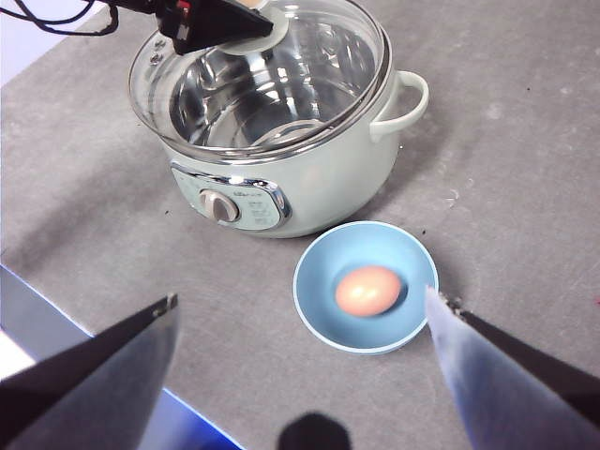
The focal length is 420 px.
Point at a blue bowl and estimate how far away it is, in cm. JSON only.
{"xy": [352, 246], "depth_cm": 39.6}
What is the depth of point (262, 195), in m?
0.362
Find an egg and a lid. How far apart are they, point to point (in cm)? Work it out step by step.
Egg: pixel (367, 291), depth: about 36.5 cm
Lid: pixel (263, 94), depth: about 49.5 cm
Gap in the image plane: about 23.4 cm
Depth gap = 49.5 - 36.5 = 13.0 cm
Distance = sqrt(gap in the image plane^2 + depth gap^2) = sqrt(23.4^2 + 13.0^2) = 26.8 cm
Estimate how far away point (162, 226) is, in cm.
49.9
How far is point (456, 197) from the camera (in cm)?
44.8
